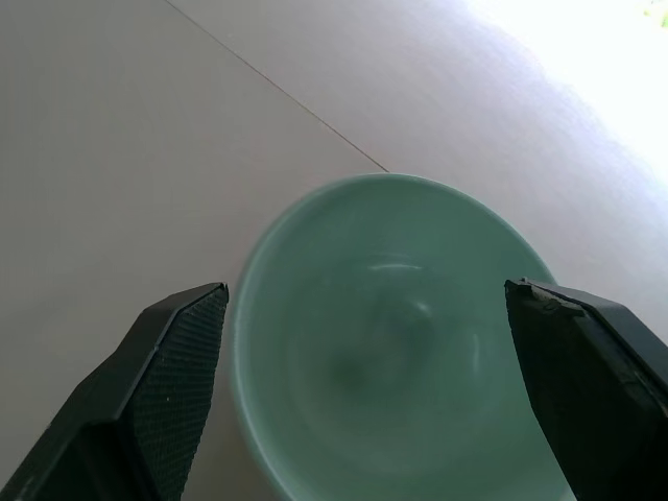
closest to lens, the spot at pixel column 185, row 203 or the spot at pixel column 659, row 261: spot at pixel column 185, row 203
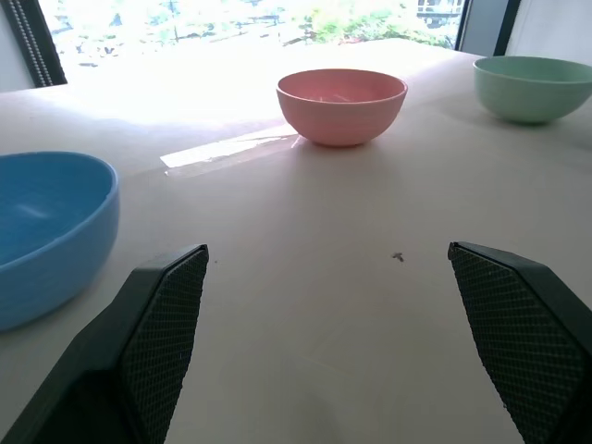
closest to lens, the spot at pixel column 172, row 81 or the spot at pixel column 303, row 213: spot at pixel column 303, row 213
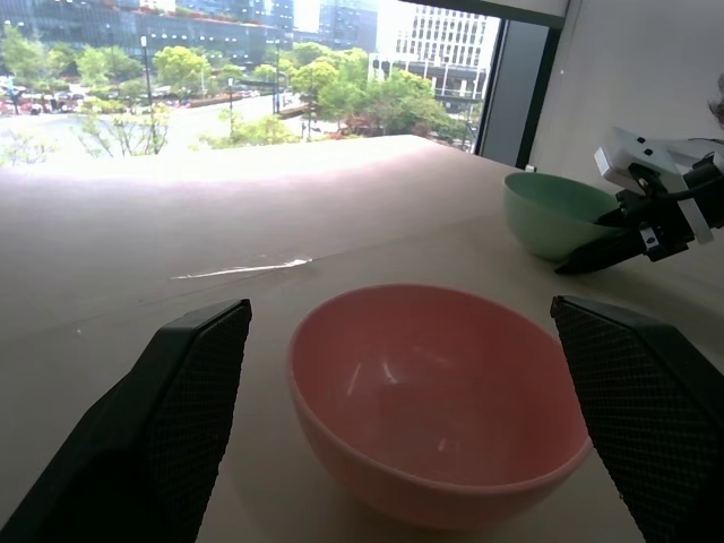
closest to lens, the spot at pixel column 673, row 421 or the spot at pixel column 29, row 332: spot at pixel column 673, row 421
